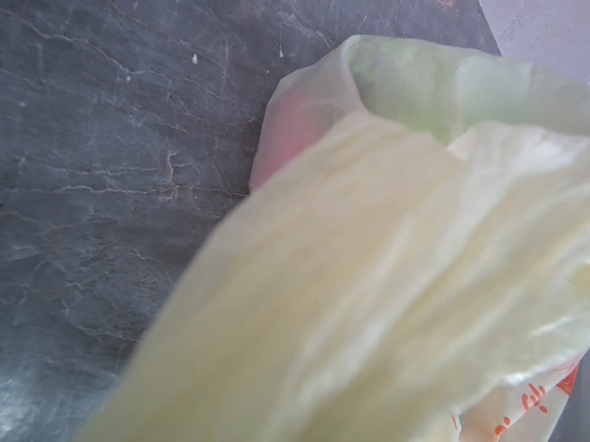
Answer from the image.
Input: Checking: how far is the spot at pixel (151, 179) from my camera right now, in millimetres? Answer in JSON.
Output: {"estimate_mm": 120}
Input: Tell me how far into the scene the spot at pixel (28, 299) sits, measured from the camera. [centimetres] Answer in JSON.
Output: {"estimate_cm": 10.1}
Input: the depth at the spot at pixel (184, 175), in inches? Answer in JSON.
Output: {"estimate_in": 5.0}
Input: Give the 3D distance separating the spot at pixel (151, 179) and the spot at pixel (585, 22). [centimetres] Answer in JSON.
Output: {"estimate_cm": 53.5}
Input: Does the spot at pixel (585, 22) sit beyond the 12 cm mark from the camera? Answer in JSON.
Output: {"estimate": true}
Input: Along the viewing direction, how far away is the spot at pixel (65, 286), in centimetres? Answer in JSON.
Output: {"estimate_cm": 10.6}
